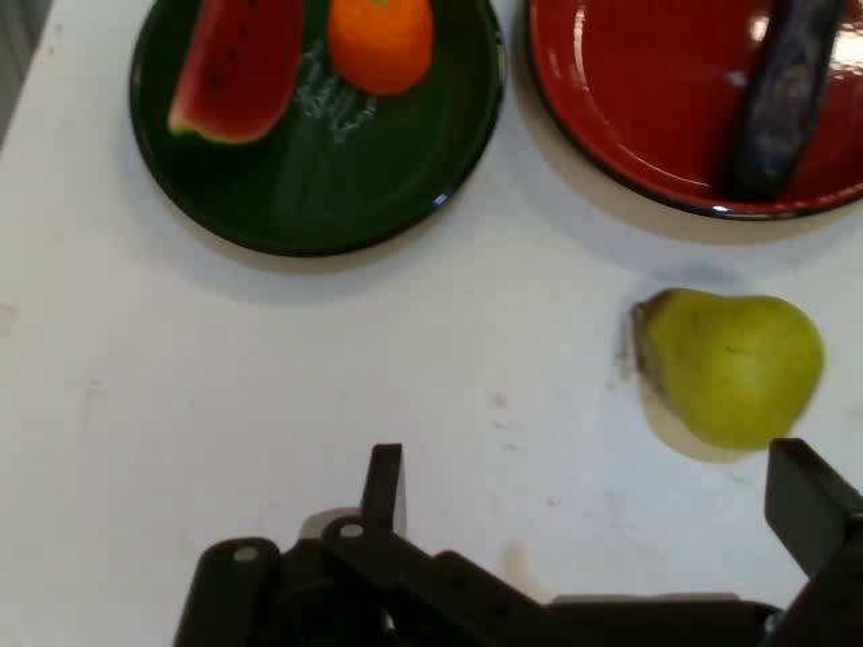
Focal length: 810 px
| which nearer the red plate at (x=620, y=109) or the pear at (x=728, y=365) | pear |
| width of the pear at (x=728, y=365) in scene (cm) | 9 |
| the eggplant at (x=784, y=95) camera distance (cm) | 44 |
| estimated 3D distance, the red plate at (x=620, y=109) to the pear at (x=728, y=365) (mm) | 178 |
